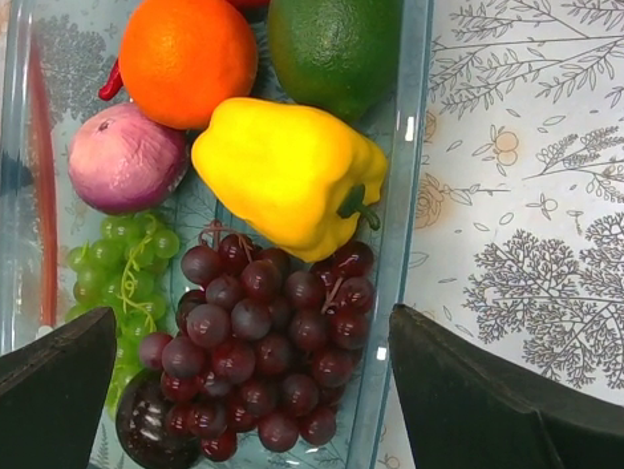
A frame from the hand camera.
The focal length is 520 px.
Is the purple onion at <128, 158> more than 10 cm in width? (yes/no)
No

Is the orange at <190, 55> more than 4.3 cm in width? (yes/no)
Yes

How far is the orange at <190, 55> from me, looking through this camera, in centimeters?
Close to 26.0 cm.

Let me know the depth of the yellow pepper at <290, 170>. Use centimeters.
23.3 cm, roughly.

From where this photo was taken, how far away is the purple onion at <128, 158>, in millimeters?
It's 293 mm away.

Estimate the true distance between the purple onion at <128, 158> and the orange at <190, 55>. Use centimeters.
Somewhere around 6.9 cm.

